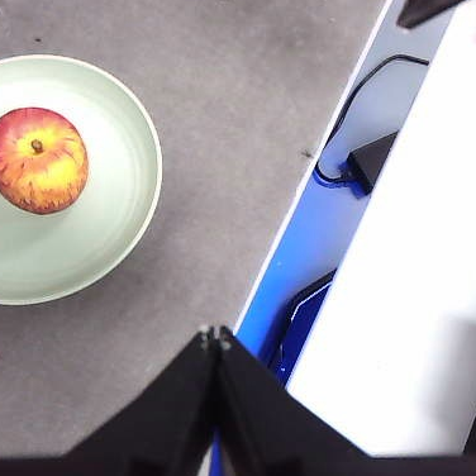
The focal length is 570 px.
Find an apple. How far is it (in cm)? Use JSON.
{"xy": [37, 165], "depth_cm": 40.4}
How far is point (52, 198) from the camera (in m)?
0.414
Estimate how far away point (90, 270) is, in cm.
42.6
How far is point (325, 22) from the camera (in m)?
0.492
